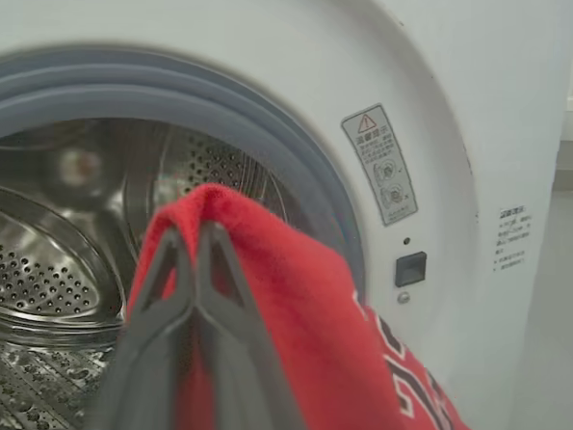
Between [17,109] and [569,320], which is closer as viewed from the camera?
[17,109]

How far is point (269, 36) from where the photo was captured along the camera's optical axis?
9.35 inches

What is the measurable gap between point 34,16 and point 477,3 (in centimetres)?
22.0

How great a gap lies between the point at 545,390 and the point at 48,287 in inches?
33.34

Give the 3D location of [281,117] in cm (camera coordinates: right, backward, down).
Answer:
(-0.4, -26.0, -5.3)

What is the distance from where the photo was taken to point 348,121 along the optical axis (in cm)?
27.8

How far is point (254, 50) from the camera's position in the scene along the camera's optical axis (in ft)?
0.780

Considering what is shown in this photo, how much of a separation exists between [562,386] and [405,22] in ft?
2.888

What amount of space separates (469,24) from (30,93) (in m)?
0.225

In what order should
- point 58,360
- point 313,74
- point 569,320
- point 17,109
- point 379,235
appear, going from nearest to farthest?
point 17,109 < point 313,74 < point 379,235 < point 58,360 < point 569,320

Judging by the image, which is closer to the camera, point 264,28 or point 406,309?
point 264,28

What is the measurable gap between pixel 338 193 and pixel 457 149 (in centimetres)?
7.3

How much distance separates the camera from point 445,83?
272 millimetres

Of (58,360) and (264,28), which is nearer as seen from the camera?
(264,28)

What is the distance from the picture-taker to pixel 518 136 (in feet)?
1.012

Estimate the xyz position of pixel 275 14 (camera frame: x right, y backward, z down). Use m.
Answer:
(-0.006, -0.234, -0.098)

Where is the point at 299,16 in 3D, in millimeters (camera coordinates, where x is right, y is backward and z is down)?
(6, -238, -98)

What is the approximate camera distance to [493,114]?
294mm

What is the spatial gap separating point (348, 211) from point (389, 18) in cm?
11.3

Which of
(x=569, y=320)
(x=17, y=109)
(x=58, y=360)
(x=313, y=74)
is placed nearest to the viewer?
(x=17, y=109)

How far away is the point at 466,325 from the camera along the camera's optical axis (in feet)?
1.184

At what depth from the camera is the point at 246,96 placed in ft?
0.809

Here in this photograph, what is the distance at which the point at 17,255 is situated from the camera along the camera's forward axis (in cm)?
59.0
